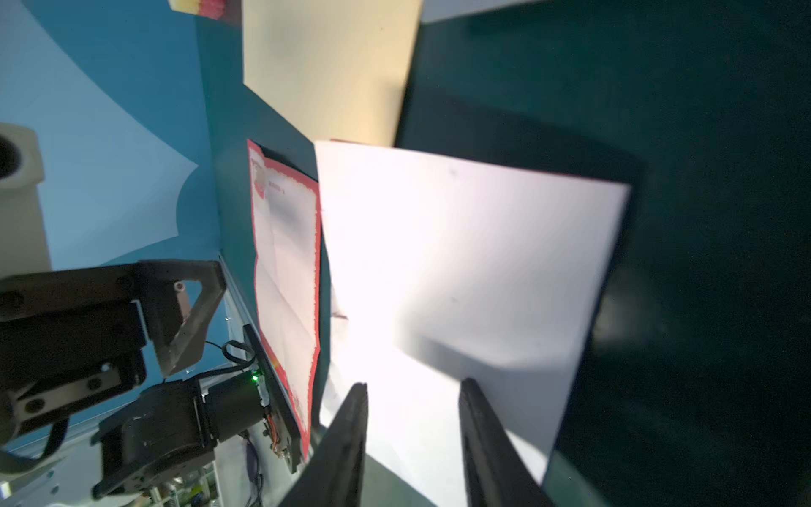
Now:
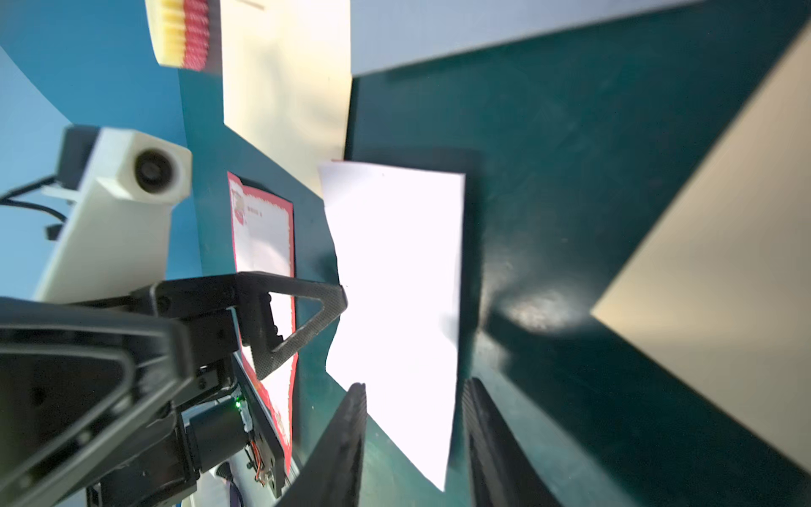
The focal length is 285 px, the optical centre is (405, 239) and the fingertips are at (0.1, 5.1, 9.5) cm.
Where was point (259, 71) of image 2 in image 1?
[284, 19]
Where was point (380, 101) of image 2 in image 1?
[459, 59]
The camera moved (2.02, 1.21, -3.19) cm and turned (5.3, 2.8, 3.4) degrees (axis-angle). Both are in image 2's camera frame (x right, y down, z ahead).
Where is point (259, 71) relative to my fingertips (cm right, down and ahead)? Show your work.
Same point in image 1: (284, 19)
Lens distortion: small
Without the rotation = (284, 19) rotated by (-5.3, -2.8, -3.4) degrees = (264, 62)
Parallax in y = 62 − 71 = -9 px, too small to triangulate
Depth by eye ≈ 21.4 cm
Right of the camera ≈ -11.0 cm
Down from the camera ≈ -11.7 cm
From the fingertips = (right, down, depth) − fingertips = (-11.0, -11.7, 21.4) − (0.1, 5.1, 9.5) = (-11.1, -16.8, 11.9) cm
Between the fingers? no
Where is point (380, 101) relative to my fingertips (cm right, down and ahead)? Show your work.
Same point in image 1: (459, 59)
Lens distortion: small
Without the rotation = (459, 59) rotated by (-5.3, -2.8, -3.4) degrees = (433, 93)
Parallax in x = 433 − 380 = 53 px
Pixels from centre = 433 − 405 = 28 px
Depth = (focal length × move right − pixels from centre × move ahead) ÷ parallax = (285 × 2.02 − 28 × (-3.19)) ÷ 53 = (575.7 − (-89.32)) ÷ 53 = 665.02 ÷ 53 = 12.5 cm
Right of the camera ≈ -1.1 cm
Down from the camera ≈ -5.6 cm
From the fingertips = (right, down, depth) − fingertips = (-1.1, -5.6, 12.5) − (0.1, 5.1, 9.5) = (-1.2, -10.7, 3.0) cm
Between the fingers? no
